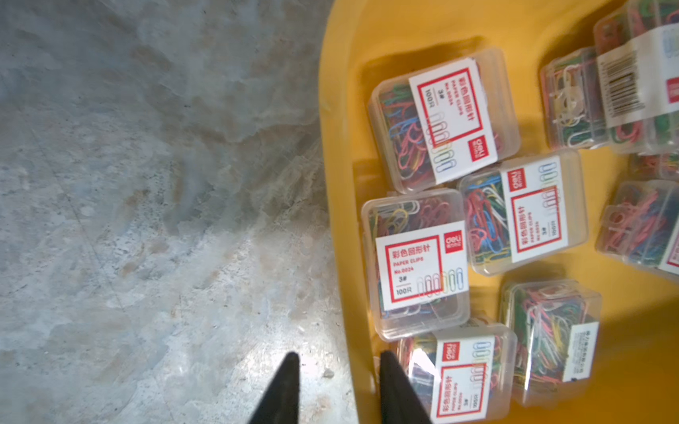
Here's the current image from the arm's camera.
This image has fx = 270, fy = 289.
Operator: Give an estimate of the distance between pixel (x=463, y=312) and pixel (x=158, y=166). Measure in m.
Robot: 0.172 metres
Operator: Next, the distance between pixel (x=580, y=338) and pixel (x=607, y=287). Measure in m.
Robot: 0.056 metres
Operator: Is pixel (x=164, y=71) nearer than 0.079 metres to the camera or not? Reply YES or NO.
Robot: NO
